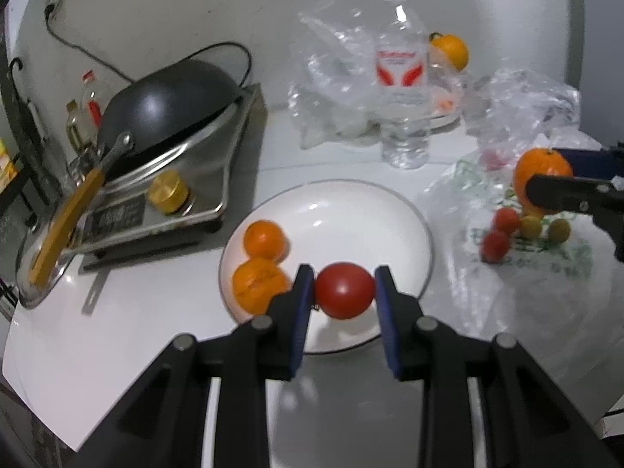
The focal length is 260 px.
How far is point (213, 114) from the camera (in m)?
0.342
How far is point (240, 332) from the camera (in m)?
0.071
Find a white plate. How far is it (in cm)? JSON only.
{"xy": [356, 222], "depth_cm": 25.4}
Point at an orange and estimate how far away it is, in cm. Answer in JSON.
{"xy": [258, 280], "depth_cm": 17.3}
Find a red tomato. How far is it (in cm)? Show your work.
Pixel: (344, 290)
Endpoints: (344, 262), (344, 319)
Size in the image = 319 - 262 = 57 px
Actual size: about 2.5 cm
Distance from the camera = focal length * actual size / size in the image = 260 * 2.5 / 57 = 11.4 cm
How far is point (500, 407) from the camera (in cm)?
4.3
